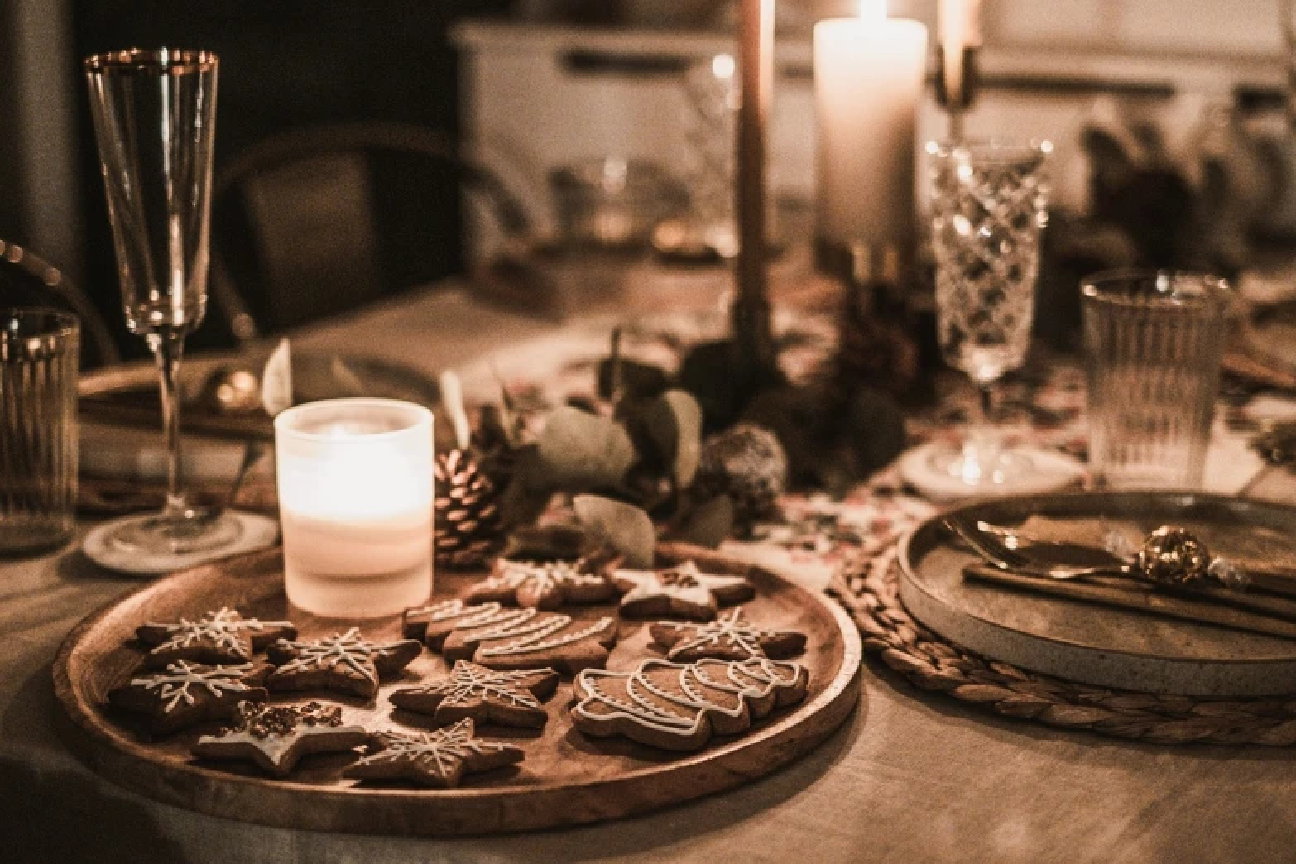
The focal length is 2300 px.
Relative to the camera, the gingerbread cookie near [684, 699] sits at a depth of 0.949 metres.
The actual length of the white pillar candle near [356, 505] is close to 0.100 metres.
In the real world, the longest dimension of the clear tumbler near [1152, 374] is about 0.116 metres.
